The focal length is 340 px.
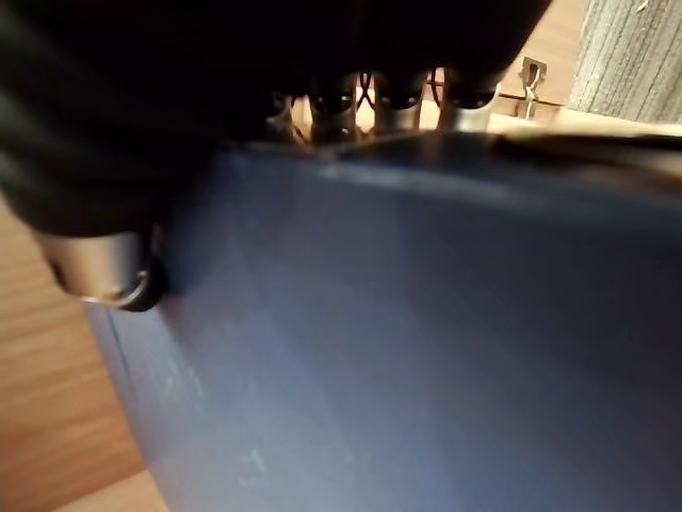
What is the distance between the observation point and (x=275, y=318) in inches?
2.77

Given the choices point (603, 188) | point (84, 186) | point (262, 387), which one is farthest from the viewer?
point (262, 387)

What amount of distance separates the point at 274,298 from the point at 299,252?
1.3 cm

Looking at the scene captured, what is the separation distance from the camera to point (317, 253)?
59mm

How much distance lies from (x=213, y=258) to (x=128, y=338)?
0.237 ft

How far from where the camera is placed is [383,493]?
0.226 ft

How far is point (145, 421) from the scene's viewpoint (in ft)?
0.47

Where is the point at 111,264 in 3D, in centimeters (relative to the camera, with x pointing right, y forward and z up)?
(-4.8, 7.6, 0.2)

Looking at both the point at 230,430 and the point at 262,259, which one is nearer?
the point at 262,259

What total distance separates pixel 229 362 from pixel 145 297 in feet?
0.09

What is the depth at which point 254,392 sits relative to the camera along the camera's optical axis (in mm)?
84

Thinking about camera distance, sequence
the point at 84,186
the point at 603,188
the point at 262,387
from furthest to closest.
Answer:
the point at 262,387 → the point at 84,186 → the point at 603,188

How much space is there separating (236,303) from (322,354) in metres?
0.02

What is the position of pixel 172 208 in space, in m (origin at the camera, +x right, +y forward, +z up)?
(-0.036, 0.079, 0.015)

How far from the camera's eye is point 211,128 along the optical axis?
0.06m

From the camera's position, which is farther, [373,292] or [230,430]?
[230,430]

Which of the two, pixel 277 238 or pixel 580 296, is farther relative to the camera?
pixel 277 238

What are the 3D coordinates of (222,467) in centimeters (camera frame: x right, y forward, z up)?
(-3.3, 10.9, -6.3)

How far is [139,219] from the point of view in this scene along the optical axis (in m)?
0.07

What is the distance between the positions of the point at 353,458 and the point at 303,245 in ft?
0.15

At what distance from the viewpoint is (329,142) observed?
4.25 inches

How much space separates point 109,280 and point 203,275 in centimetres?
2.1

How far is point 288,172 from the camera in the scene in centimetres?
5.7
